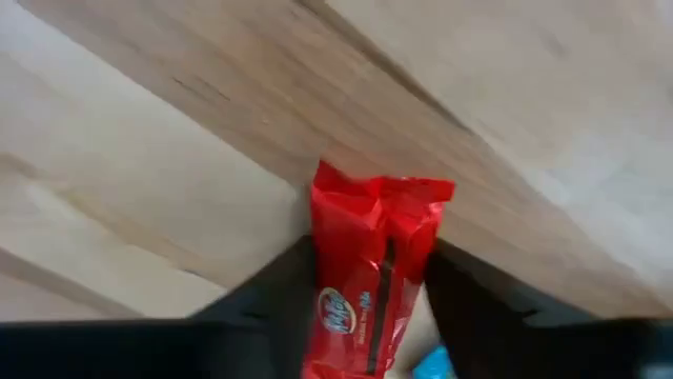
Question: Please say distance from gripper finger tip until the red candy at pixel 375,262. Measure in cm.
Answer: Approx. 2.4cm.

